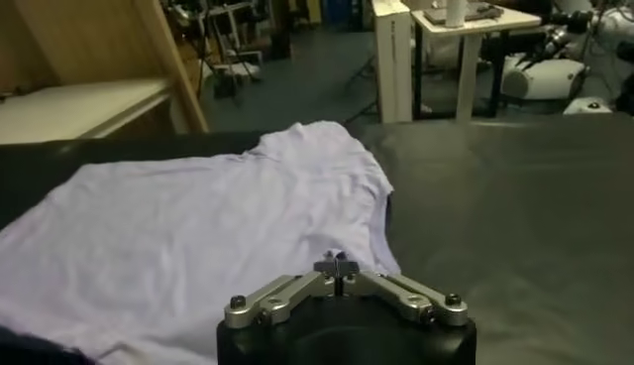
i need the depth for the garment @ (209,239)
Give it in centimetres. The garment @ (209,239) sits about 39.3 centimetres away.
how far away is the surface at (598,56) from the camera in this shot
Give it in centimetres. Somewhere near 289.3 centimetres.
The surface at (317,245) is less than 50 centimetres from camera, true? Yes
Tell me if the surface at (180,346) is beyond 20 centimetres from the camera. Yes
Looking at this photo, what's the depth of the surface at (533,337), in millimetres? Around 246 millimetres.
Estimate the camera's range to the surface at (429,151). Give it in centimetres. It's roughly 49.2 centimetres from the lens.
